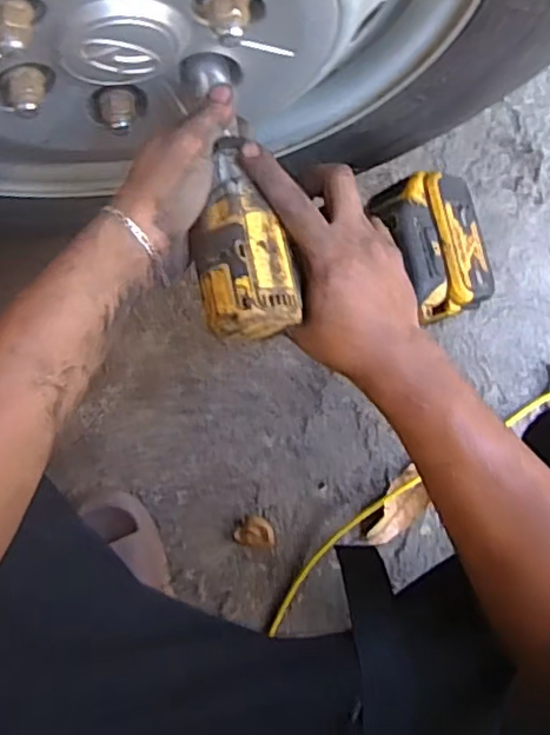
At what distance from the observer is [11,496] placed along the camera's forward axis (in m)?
0.343

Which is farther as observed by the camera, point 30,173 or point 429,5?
point 30,173

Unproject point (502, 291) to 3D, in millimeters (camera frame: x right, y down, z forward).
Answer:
(257, -87, 802)

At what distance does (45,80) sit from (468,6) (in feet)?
0.883

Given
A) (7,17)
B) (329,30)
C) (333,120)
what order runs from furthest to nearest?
(333,120) → (329,30) → (7,17)

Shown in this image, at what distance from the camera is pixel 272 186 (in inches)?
16.13

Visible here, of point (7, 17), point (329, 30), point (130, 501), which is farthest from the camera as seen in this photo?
point (130, 501)

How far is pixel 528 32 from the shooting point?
0.437 metres

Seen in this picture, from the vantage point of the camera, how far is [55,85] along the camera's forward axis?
17.06 inches

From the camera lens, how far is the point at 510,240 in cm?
80.5

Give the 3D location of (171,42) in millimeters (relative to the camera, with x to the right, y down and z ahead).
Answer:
(-63, -195, 402)

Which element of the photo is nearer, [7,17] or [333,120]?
[7,17]

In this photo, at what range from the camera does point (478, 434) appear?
0.424m

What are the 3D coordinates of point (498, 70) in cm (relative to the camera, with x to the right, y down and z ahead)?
(15.7, -20.9, 48.8)

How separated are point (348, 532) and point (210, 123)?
51.7 centimetres

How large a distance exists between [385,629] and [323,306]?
210 millimetres

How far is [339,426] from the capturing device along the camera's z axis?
79.7 centimetres

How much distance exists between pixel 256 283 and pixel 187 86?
161 mm

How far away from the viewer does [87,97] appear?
18.05 inches

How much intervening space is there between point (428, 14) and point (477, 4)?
38 mm

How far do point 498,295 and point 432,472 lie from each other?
428mm

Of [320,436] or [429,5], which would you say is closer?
[429,5]

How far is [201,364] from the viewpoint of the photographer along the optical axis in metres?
0.796
